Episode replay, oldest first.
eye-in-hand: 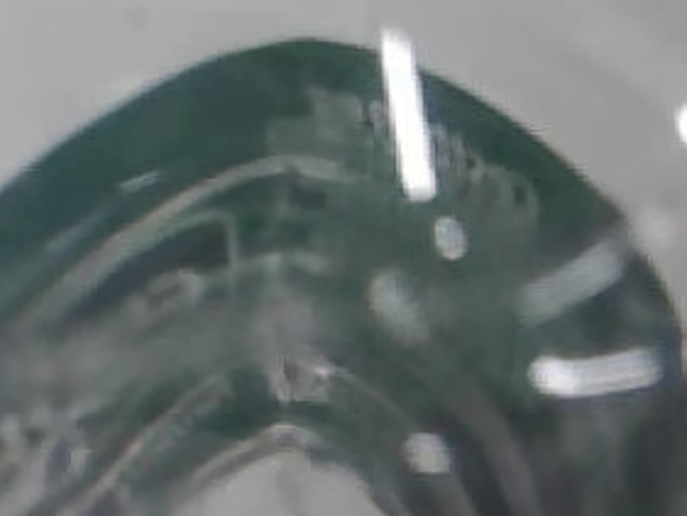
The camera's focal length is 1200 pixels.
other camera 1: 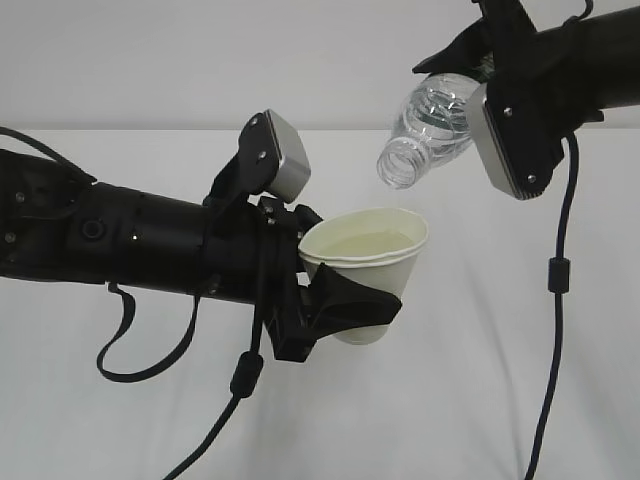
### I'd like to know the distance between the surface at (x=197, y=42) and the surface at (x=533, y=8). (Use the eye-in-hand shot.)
3.9 inches.

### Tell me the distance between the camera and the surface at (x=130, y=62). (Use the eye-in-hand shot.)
11.3 inches.

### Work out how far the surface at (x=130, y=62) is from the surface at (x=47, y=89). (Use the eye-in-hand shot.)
0.8 inches.

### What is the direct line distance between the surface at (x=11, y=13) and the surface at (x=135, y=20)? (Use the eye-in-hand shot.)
1.2 inches.

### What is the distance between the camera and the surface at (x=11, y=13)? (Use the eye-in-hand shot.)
11.4 inches.

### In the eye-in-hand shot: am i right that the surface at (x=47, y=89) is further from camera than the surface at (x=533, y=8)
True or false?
False.

